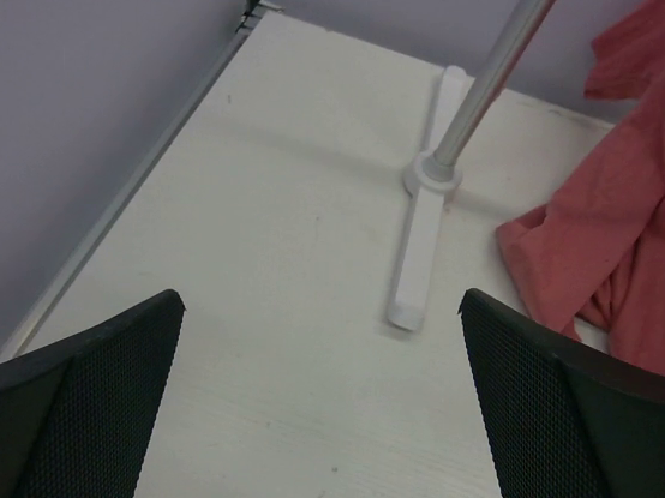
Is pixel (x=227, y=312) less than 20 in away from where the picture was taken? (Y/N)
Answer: Y
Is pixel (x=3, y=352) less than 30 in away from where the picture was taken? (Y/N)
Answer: Y
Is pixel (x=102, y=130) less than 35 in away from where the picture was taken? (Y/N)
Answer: Y
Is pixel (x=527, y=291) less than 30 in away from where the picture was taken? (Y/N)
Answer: Y
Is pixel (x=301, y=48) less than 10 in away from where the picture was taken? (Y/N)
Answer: N
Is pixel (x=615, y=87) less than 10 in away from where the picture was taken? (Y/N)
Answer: N
